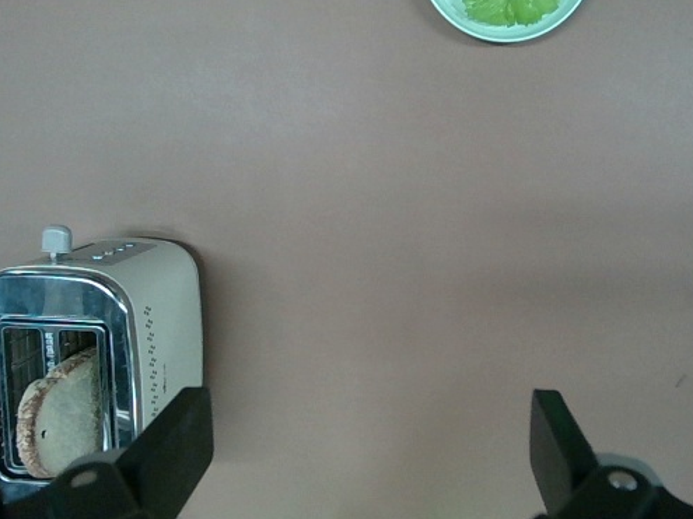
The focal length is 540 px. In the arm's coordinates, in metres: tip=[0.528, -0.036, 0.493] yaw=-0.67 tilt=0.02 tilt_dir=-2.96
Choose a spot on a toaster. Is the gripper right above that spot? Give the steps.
Toaster: pixel (122, 295)
Where the gripper would land: (401, 228)
Gap right in the image ~ -0.253 m
Gap up in the image ~ -0.038 m
Image right, in the arm's axes = (cos(yaw), sin(yaw)) = (cos(-0.67), sin(-0.67)) = (0.784, -0.621)
Image up, in the arm's axes = (-sin(yaw), cos(yaw)) = (0.621, 0.784)
Move = gap right * image right + gap up * image up = -0.253 * (0.784, -0.621) + (-0.038) * (0.621, 0.784) = (-0.222, 0.127) m
Target = tip + move = (0.528, -0.036) + (-0.222, 0.127) = (0.306, 0.091) m
Distance to move = sqrt((-0.222)**2 + 0.127**2) = 0.256 m
Lined up (within 0.02 m)? 0.256 >= 0.02, so no
